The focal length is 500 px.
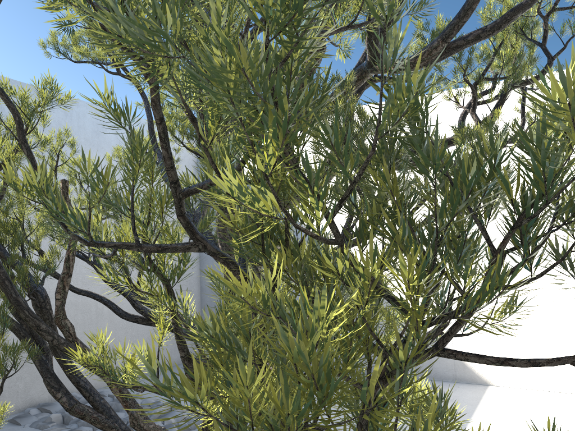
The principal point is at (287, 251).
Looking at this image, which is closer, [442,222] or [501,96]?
[442,222]

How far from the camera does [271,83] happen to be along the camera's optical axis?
23cm

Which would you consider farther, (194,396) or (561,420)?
(561,420)

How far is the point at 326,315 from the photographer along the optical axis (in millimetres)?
308

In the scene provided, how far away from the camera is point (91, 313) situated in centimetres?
473

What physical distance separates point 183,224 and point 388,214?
0.67 ft

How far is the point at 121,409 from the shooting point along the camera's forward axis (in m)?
3.98

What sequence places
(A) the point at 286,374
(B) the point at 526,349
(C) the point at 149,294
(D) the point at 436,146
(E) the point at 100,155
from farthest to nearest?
1. (E) the point at 100,155
2. (B) the point at 526,349
3. (C) the point at 149,294
4. (D) the point at 436,146
5. (A) the point at 286,374

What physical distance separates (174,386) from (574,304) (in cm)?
468

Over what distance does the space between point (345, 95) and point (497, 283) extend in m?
1.35

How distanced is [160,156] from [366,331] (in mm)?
1943

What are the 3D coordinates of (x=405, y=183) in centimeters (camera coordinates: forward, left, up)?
(31, -7, 4)

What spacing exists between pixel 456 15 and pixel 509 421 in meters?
3.20

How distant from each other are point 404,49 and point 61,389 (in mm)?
1404

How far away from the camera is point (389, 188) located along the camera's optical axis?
0.30m

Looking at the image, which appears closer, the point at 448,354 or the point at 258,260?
the point at 448,354

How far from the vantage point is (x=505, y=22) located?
122 centimetres

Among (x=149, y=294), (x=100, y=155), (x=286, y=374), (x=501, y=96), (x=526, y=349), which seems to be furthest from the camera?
(x=100, y=155)

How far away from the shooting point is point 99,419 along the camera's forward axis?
142cm

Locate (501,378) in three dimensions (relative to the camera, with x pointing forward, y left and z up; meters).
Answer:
(4.48, -1.93, -1.15)

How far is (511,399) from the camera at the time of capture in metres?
4.10

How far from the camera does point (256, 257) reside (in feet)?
1.27

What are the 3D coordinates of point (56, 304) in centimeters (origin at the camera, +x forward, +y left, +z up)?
(115, 53, -12)
